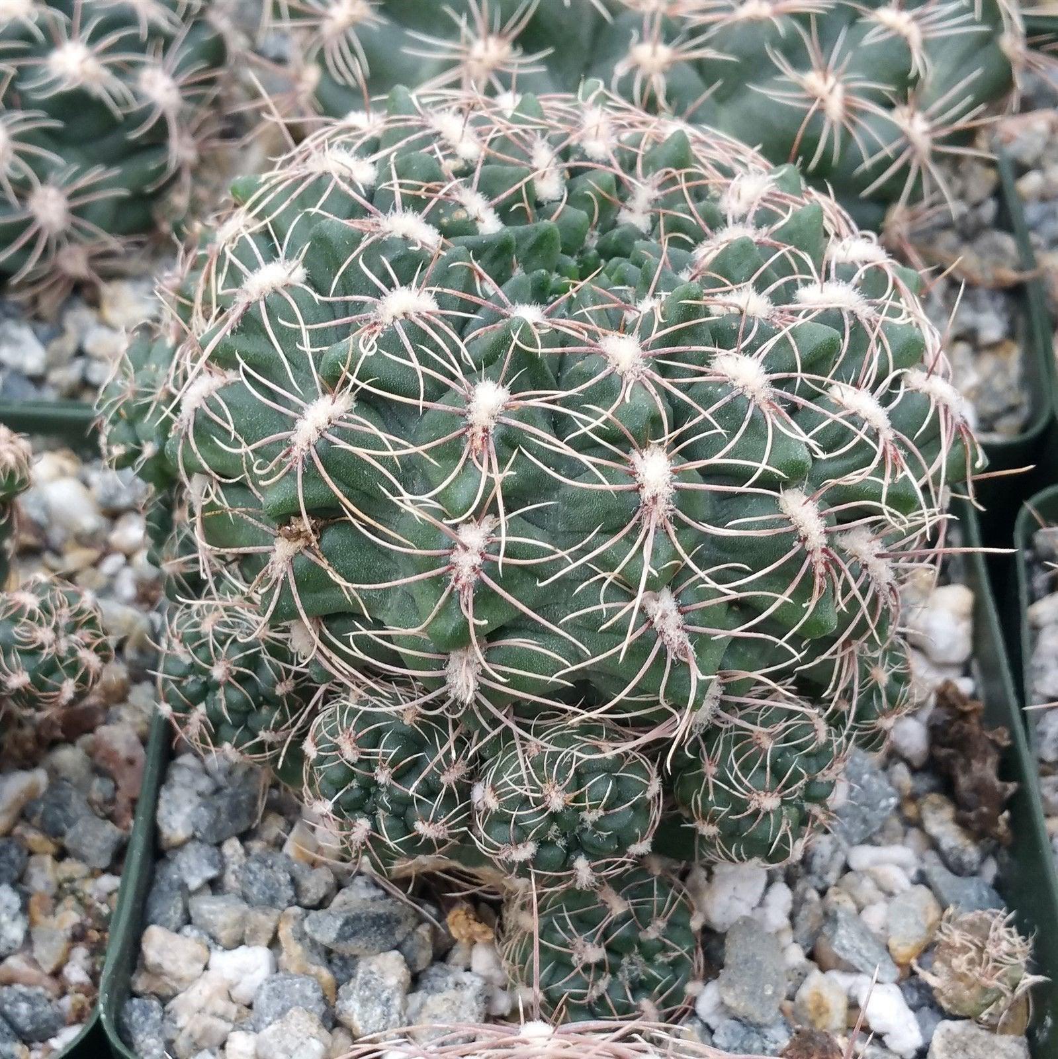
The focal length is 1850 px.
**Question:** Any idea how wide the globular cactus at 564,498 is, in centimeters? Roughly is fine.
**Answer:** 8 centimeters wide.

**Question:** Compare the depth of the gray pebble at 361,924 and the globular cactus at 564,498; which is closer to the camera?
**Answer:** The globular cactus, I think.

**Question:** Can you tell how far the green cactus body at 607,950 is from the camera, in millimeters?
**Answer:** 179 millimeters or so.

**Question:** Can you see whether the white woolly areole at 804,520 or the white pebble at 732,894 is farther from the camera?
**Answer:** the white pebble

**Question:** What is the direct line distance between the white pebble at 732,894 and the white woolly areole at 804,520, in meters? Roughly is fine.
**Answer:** About 0.05 meters, straight-line.

